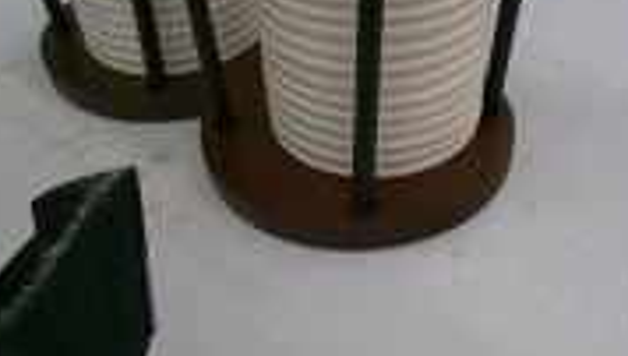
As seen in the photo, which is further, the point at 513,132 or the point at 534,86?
the point at 534,86

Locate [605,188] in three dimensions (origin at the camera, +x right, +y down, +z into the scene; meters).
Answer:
(0.096, 0.004, 0.250)

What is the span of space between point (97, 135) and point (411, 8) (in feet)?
0.444

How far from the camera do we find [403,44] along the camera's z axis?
0.705 ft

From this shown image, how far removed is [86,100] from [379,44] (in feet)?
0.467

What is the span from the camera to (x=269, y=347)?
0.208 meters

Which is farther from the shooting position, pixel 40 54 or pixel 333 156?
pixel 40 54

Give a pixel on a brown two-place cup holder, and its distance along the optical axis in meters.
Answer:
[365, 195], 0.227 meters

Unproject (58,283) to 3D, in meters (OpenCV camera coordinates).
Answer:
(-0.027, 0.011, 0.082)

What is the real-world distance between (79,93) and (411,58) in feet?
0.455

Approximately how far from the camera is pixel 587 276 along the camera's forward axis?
0.221m

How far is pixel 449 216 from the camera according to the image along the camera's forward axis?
23.5cm

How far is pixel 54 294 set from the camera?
8.1cm

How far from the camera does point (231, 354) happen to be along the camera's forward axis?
8.15 inches

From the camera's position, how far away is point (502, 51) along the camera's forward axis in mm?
251

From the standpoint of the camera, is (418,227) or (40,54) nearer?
(418,227)

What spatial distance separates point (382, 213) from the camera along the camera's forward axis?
0.760 feet

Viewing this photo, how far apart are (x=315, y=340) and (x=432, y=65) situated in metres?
0.085
